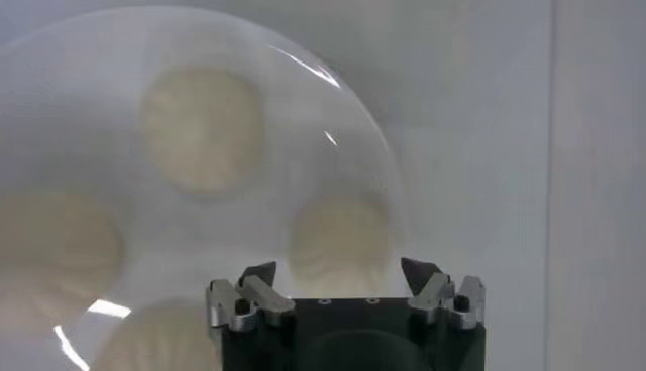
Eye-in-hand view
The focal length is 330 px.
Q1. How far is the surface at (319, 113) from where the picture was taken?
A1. Around 25.7 cm.

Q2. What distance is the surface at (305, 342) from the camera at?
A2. Around 13.4 cm.

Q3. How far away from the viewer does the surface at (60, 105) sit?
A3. Around 20.3 cm.

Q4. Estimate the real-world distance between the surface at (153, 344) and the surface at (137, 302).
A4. Around 3.0 cm.

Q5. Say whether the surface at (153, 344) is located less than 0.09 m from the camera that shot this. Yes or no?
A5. No.

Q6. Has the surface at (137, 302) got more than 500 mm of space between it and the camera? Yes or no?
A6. No.

